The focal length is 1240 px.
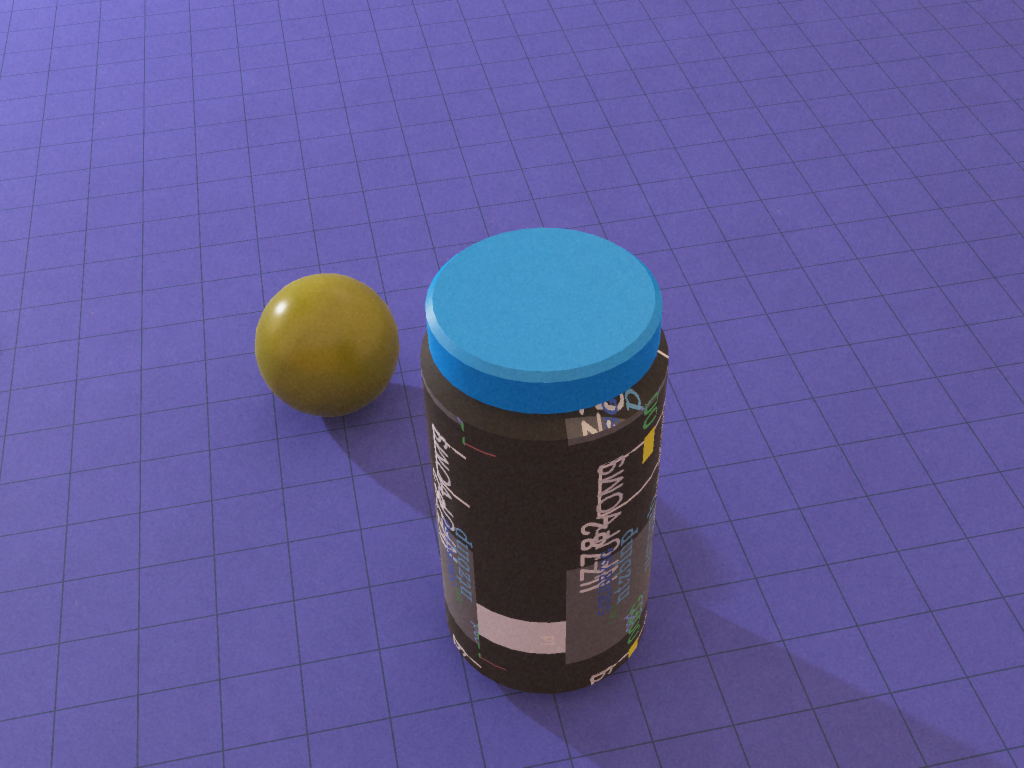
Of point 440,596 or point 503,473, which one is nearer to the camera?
point 503,473

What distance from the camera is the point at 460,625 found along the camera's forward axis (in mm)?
398

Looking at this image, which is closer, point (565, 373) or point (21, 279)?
point (565, 373)

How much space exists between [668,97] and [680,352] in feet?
0.671

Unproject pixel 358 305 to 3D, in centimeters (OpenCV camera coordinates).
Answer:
(-5.8, -3.0, 47.0)

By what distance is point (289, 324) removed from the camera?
46.4cm

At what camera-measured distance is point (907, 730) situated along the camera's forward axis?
1.291ft

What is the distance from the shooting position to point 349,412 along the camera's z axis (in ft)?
1.595

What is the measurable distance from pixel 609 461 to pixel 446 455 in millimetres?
46

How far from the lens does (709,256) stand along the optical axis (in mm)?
570

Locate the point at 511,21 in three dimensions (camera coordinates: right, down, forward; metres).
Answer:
(0.000, -0.216, 0.736)

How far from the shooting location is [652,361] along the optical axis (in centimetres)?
32.6

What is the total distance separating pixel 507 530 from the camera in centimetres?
34.5

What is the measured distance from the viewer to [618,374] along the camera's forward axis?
0.313 metres

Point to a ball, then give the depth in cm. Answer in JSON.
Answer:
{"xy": [327, 345], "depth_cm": 46.2}

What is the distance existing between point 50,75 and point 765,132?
1.317 ft

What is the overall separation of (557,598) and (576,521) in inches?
1.36

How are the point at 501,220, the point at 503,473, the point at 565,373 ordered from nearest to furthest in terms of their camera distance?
the point at 565,373 < the point at 503,473 < the point at 501,220
